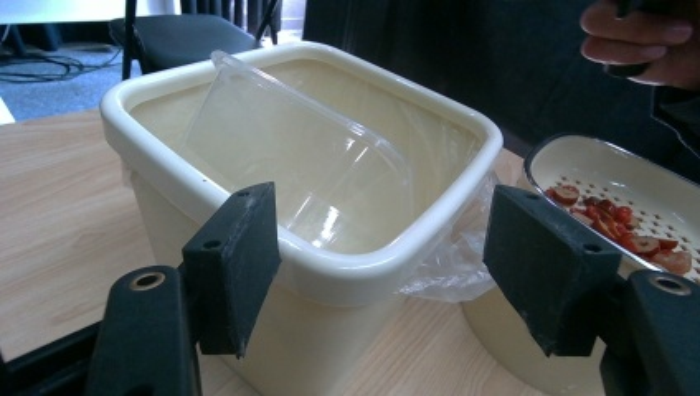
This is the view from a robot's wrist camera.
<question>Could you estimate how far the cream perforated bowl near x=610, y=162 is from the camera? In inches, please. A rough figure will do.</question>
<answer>Somewhere near 11 in.</answer>
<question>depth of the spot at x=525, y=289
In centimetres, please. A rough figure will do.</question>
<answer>The camera is 8 cm from the spot at x=525, y=289.</answer>
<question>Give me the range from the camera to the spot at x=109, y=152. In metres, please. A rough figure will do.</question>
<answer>Estimated at 0.35 m.</answer>
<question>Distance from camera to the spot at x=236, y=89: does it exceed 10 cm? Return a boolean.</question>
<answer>True</answer>
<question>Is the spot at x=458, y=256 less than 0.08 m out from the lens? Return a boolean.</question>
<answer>False</answer>
